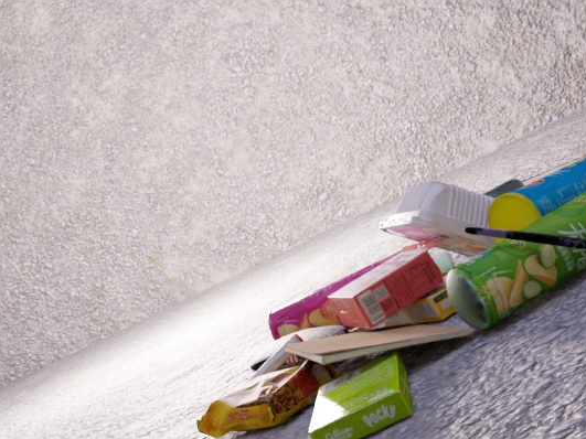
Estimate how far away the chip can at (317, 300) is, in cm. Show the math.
Opposite edges: (268, 318), (394, 254)
Actual span across the view ≈ 18.5 cm
Apparent span = √((394 − 268)² + (318 − 254)²) = 141 px
Focal length ≈ 1010 px
Distance from the camera = focal length × actual span / apparent span = 1010 × 18.5 / 141 = 132.5 cm
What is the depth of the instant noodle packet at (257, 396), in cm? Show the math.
Opposite edges: (203, 433), (330, 370)
Actual span across the view ≈ 15.0 cm
Apparent span = √((330 − 203)² + (433 − 370)²) = 142 px
Distance from the camera = focal length × actual span / apparent span = 1010 × 15.0 / 142 = 106.7 cm
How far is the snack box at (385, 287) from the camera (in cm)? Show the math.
Opposite edges: (338, 320), (434, 260)
Actual span across the view ≈ 13.0 cm
Apparent span = √((434 − 338)² + (320 − 260)²) = 113 px
Distance from the camera = focal length × actual span / apparent span = 1010 × 13.0 / 113 = 116.2 cm
